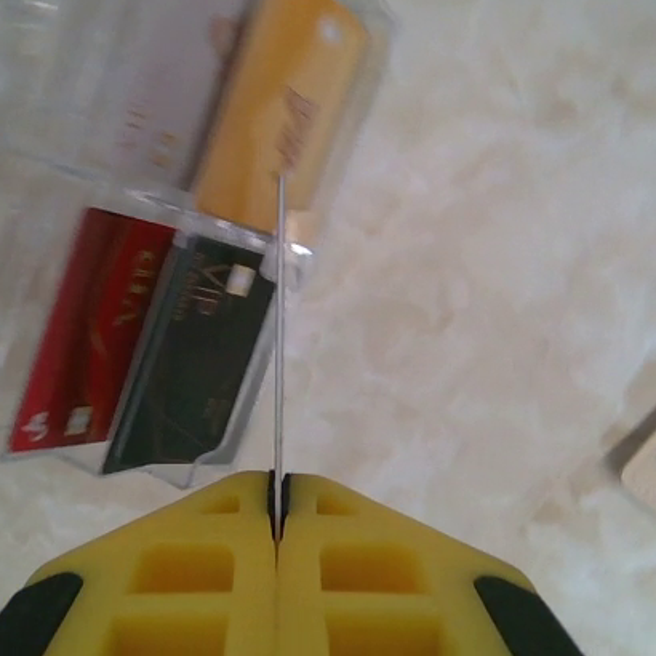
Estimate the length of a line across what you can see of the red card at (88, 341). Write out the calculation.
Real span ~ 8.6 cm
Edges: (54, 447), (130, 218)
Span in the image = sqrt((130 - 54)**2 + (447 - 218)**2) = 241 px
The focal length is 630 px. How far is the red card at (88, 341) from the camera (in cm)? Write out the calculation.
Depth = focal length * real span / span in the image = 630 * 8.6 / 241 = 22.5 cm
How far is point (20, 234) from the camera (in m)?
0.303
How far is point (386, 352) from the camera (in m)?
0.242
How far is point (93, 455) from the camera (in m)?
0.285
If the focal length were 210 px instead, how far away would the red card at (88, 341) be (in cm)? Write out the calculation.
Depth = focal length * real span / span in the image = 210 * 8.6 / 241 = 7.5 cm
